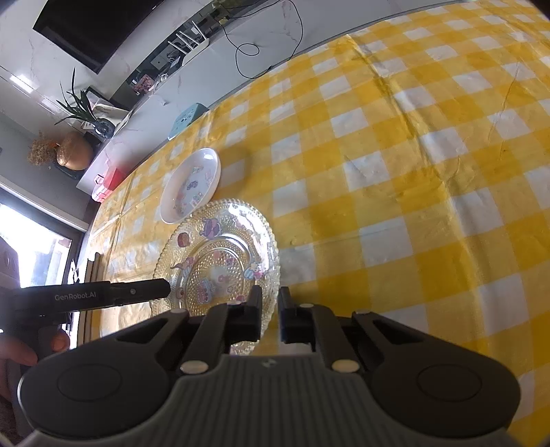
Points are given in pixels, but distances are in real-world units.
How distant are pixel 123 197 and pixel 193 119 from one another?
0.765 metres

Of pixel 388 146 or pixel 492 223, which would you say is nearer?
pixel 492 223

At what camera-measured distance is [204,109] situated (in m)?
1.110

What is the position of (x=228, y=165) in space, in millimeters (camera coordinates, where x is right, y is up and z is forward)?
(-45, 70, 266)

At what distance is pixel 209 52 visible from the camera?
3.471 ft

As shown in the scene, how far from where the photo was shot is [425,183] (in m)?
0.141

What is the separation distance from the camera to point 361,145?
18.1 centimetres

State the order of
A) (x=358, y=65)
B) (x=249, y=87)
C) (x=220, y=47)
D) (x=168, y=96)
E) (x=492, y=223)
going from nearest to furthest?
(x=492, y=223) < (x=358, y=65) < (x=249, y=87) < (x=220, y=47) < (x=168, y=96)

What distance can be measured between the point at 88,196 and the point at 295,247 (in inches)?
102.90

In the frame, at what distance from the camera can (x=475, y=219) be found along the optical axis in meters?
0.115

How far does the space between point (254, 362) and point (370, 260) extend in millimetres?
109

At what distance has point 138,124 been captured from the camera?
1401mm

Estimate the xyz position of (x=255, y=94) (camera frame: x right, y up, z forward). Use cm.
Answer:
(-2.0, 17.9, 30.4)

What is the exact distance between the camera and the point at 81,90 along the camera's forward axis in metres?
1.249

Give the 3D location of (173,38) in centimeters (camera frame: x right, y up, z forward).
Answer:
(-57.6, 114.2, 112.5)

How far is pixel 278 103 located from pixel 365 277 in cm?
21.4

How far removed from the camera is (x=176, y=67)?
1.184 m

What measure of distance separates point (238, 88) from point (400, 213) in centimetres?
138.2

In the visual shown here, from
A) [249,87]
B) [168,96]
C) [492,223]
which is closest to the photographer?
[492,223]

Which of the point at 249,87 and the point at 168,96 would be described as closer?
the point at 249,87

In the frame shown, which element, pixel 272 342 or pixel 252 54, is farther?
pixel 252 54

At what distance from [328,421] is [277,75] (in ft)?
1.168

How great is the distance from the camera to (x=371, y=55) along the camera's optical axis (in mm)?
215
